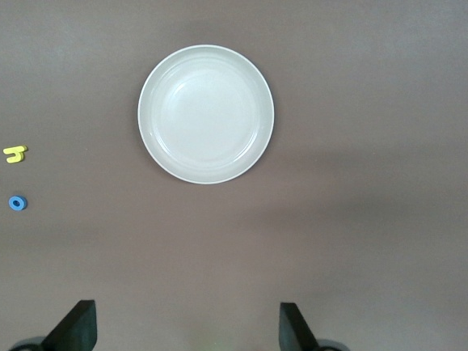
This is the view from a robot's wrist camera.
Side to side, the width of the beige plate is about 7.9in.
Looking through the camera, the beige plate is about 18.6in away.
